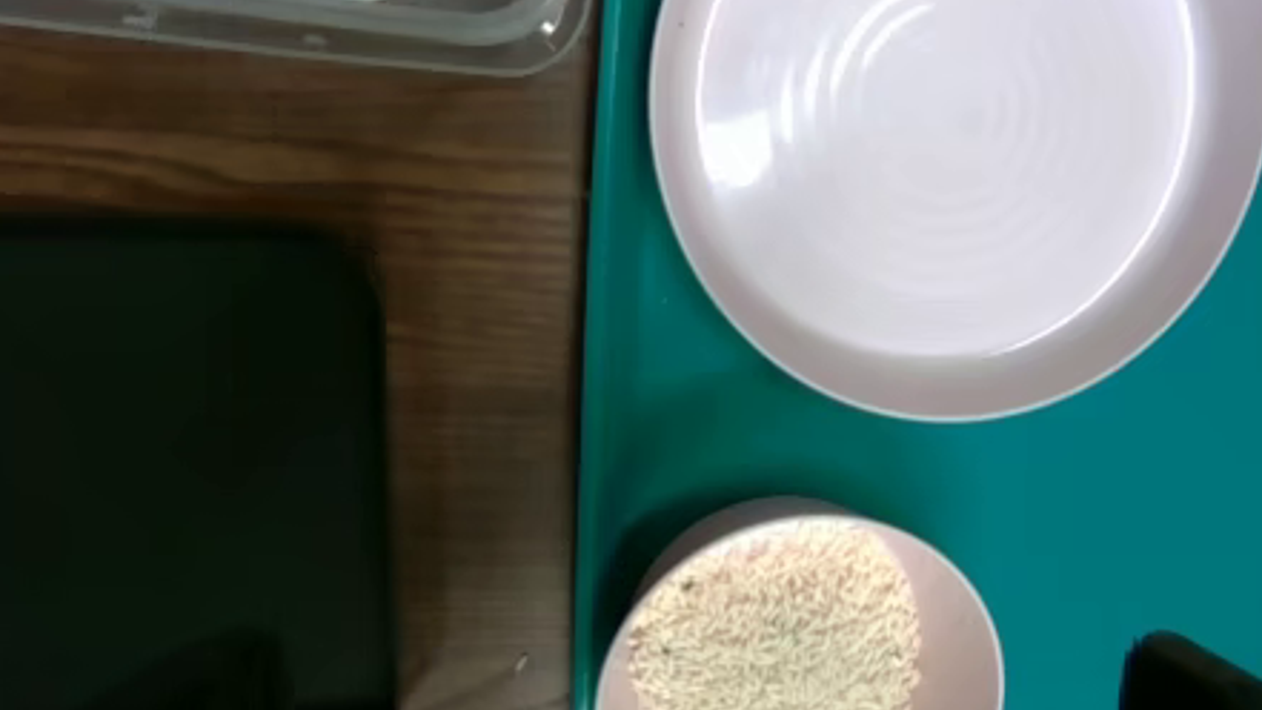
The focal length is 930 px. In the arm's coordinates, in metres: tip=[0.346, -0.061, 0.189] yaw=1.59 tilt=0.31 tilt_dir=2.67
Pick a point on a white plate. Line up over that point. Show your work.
White plate: pixel (965, 61)
Going straight down, the gripper lands at: (613, 344)
Offset right in the picture ≈ 0.105 m
Offset up in the picture ≈ 0.083 m
Picture right, in the arm's axes = (cos(yaw), sin(yaw)) = (cos(1.59), sin(1.59)) = (-0.019, 1.000)
Picture up, in the arm's axes = (-sin(yaw), cos(yaw)) = (-1.000, -0.019)
Move = offset right × picture right + offset up × picture up = 0.105 × (-0.019, 1.000) + 0.083 × (-1.000, -0.019) = (-0.085, 0.103) m
New position = tip + move = (0.346, -0.061) + (-0.085, 0.103) = (0.261, 0.042) m
Length of the move = √((-0.085)² + 0.103²) = 0.134 m
Lined up to begin with (within 0.02 m)? 0.134 ≥ 0.02, so no
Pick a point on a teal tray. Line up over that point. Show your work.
Teal tray: pixel (1211, 505)
Going straight down, the gripper lands at: (613, 344)
Offset right in the picture ≈ 0.209 m
Offset up in the picture ≈ -0.064 m
Picture right, in the arm's axes = (cos(yaw), sin(yaw)) = (cos(1.59), sin(1.59)) = (-0.019, 1.000)
Picture up, in the arm's axes = (-sin(yaw), cos(yaw)) = (-1.000, -0.019)
Move = offset right × picture right + offset up × picture up = 0.209 × (-0.019, 1.000) + (-0.064) × (-1.000, -0.019) = (0.060, 0.210) m
New position = tip + move = (0.346, -0.061) + (0.060, 0.210) = (0.406, 0.149) m
Length of the move = √(0.060² + 0.210²) = 0.218 m
Lined up to begin with (within 0.02 m)? 0.218 ≥ 0.02, so no
